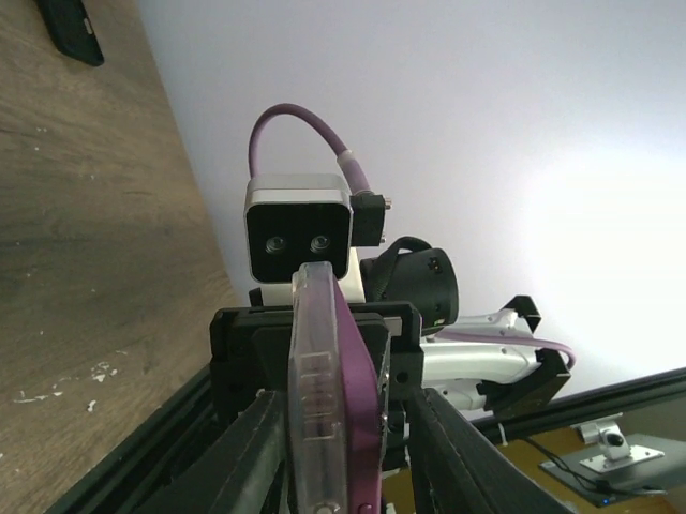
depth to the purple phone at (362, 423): 0.081 m
